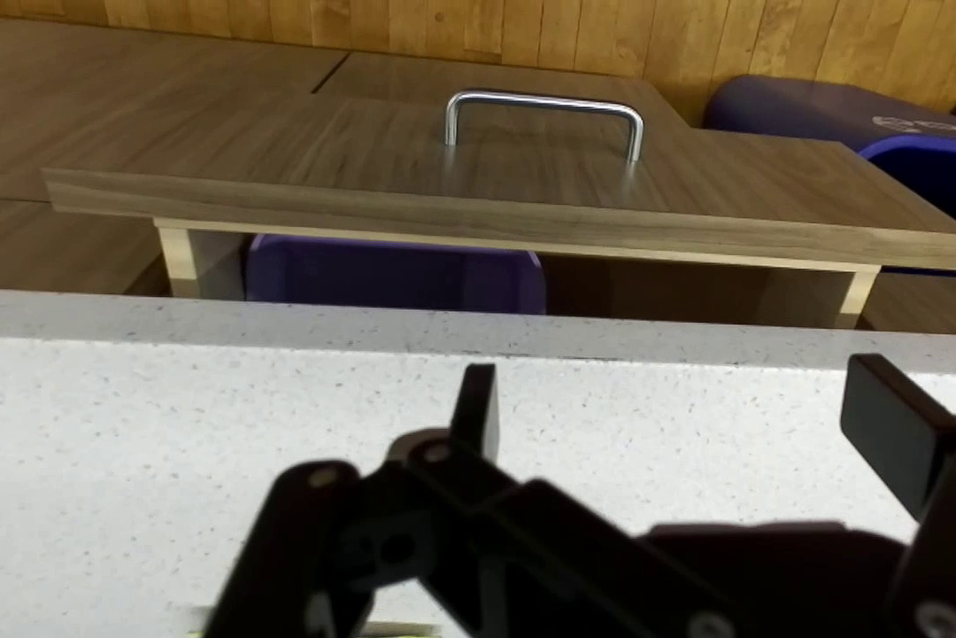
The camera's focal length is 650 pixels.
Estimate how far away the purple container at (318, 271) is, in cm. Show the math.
Actual size ≈ 17.7 cm
Edges: (246, 267), (544, 282)
Apparent size = √((544 - 246)² + (282 - 267)²) = 298 px
Distance from the camera = focal length · actual size / apparent size = 650 · 17.7 / 298 = 38.6 cm
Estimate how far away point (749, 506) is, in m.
0.35
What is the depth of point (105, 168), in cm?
28.5
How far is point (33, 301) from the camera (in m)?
0.28
